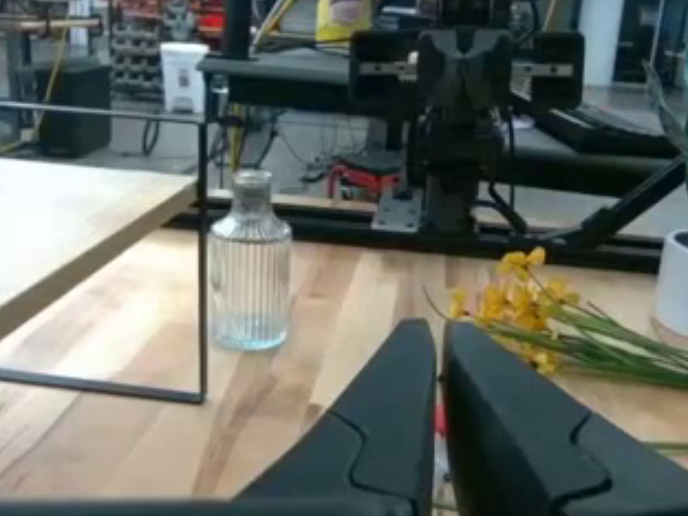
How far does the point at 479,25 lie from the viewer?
57.0 centimetres

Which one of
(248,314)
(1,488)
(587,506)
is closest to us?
(587,506)

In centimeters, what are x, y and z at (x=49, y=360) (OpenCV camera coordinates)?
(-21.5, 7.4, 53.4)

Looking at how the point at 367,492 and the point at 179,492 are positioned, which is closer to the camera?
the point at 367,492

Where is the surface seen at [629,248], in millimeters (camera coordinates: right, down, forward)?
(330, -12, 812)

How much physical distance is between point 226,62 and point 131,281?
576 millimetres

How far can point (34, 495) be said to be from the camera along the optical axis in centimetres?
39.6

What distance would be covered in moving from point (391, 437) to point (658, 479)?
24mm

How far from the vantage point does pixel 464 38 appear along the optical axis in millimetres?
547

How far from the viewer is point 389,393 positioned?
80 millimetres

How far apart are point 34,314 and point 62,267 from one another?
2.8 centimetres

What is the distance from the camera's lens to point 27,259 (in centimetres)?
29.5

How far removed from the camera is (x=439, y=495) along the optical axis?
373mm

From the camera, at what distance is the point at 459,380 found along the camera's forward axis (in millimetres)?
89

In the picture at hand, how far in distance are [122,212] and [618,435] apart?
0.325m

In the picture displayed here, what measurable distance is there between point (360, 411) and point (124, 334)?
53.5 cm

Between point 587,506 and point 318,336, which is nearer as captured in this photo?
point 587,506

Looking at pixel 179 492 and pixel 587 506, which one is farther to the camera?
pixel 179 492

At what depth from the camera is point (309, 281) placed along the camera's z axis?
0.701 meters

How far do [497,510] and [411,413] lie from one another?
0.014m

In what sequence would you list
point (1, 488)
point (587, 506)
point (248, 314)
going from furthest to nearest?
point (248, 314) > point (1, 488) > point (587, 506)

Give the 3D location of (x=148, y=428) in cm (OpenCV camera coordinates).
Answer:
(-12.2, 10.7, 45.9)

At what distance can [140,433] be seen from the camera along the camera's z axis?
1.489 ft
